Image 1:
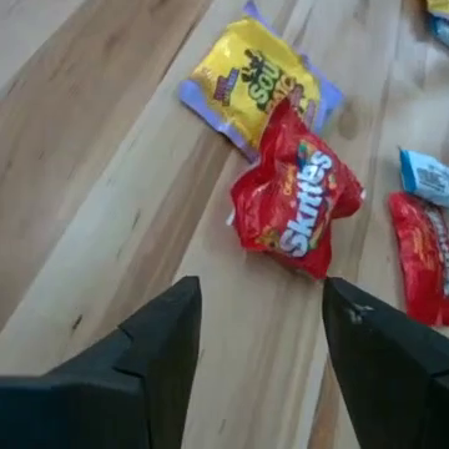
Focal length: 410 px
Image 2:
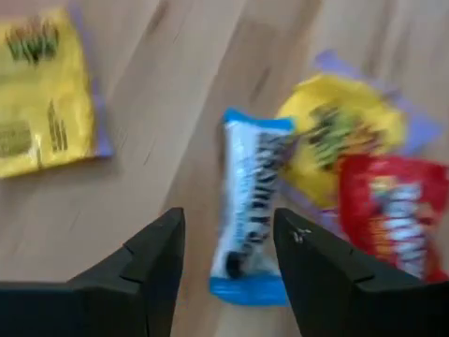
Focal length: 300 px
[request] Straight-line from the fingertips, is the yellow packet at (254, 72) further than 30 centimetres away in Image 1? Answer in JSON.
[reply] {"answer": false}
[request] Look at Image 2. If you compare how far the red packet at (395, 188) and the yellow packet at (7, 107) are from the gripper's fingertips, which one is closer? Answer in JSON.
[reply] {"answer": "red packet"}
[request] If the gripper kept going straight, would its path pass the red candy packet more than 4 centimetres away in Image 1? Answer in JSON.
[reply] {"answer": false}
